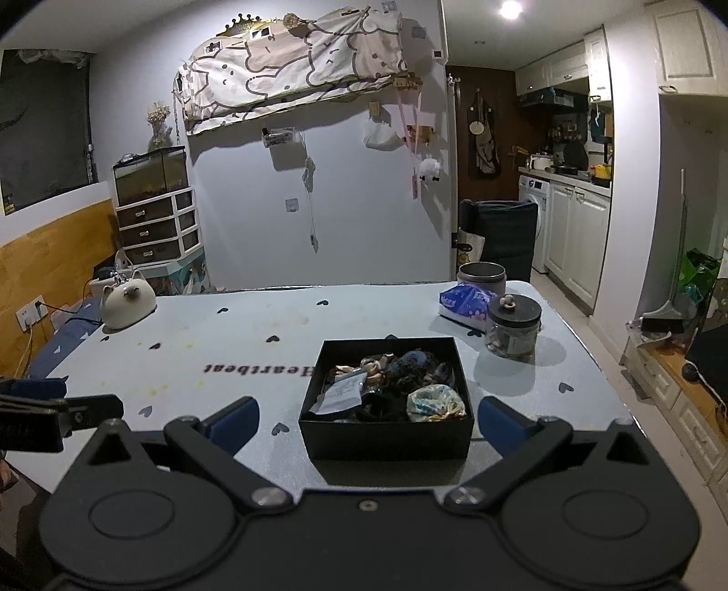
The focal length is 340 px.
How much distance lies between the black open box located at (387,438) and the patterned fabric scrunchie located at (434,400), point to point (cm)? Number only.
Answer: 7.2
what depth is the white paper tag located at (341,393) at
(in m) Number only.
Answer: 0.427
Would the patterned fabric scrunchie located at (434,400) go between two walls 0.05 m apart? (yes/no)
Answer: no
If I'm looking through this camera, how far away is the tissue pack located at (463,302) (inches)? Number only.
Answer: 25.4
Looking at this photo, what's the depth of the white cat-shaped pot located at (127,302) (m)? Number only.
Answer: 0.734
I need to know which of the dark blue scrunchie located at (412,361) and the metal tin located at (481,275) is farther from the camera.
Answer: metal tin
